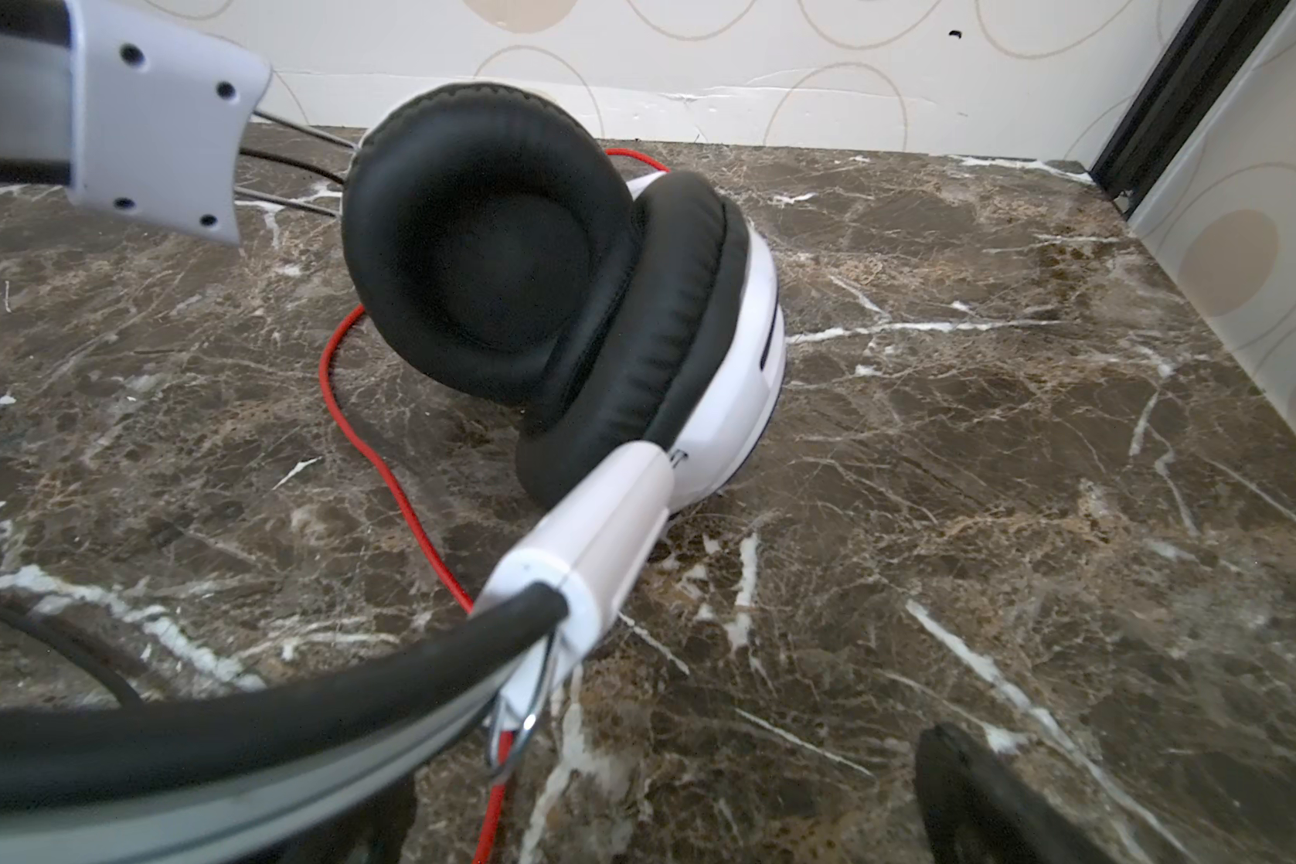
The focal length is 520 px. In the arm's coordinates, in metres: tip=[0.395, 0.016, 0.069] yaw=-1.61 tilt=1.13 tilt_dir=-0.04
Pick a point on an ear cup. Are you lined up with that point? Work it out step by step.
Ear cup: pixel (671, 330)
Going straight down, the gripper lands at: (660, 799)
Error right in the image ≈ 0.002 m
Error up in the image ≈ 0.079 m
Image right, in the arm's axes = (cos(yaw), sin(yaw)) = (cos(-1.61), sin(-1.61)) = (-0.039, -0.999)
Image up, in the arm's axes = (-sin(yaw), cos(yaw)) = (0.999, -0.039)
Move = error right × image right + error up × image up = 0.002 × (-0.039, -0.999) + 0.079 × (0.999, -0.039) = (0.079, -0.005) m
Target = tip + move = (0.395, 0.016) + (0.079, -0.005) = (0.474, 0.011) m
Length of the move = √(0.079² + (-0.005)²) = 0.079 m
Lined up (within 0.02 m)? 0.079 ≥ 0.02, so no
